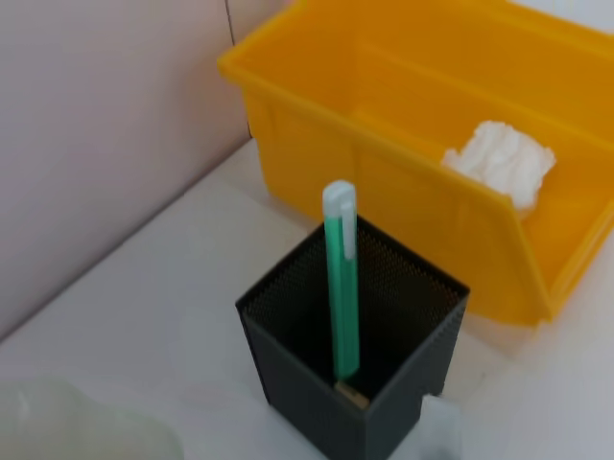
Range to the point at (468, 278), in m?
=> Maybe 0.314 metres.
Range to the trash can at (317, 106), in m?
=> Maybe 0.299 metres.
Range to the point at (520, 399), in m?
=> Maybe 0.315 metres.
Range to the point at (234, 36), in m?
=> Maybe 0.397 metres.
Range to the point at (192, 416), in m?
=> Maybe 0.323 metres.
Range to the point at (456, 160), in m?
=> Maybe 0.367 metres.
